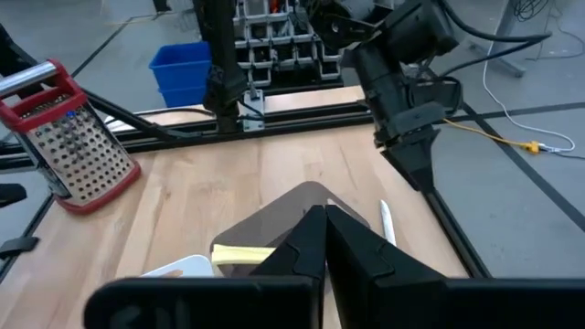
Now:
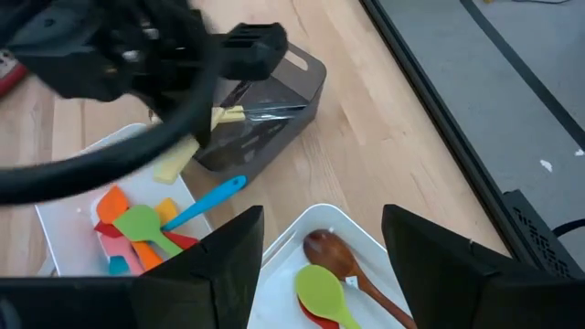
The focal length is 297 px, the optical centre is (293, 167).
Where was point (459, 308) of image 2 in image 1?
on the gripper
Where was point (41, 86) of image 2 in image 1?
[129, 202]
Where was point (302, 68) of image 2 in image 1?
hidden
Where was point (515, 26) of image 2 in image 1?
[567, 179]
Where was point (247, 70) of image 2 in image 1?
moved
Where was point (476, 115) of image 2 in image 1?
[535, 268]
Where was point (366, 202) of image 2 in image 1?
out of view
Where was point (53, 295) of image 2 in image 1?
on the gripper
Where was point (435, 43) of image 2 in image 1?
[481, 187]
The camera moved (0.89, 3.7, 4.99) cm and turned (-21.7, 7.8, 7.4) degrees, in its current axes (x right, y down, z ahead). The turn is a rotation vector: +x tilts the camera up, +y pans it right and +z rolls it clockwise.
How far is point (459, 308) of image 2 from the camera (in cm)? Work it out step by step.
Match in image 1: it moves with the camera, so can't triangulate
Estimated depth ≈ 6.5 cm
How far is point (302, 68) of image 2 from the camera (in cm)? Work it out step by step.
Match in image 1: hidden, so can't triangulate
Estimated depth ≈ 40.8 cm
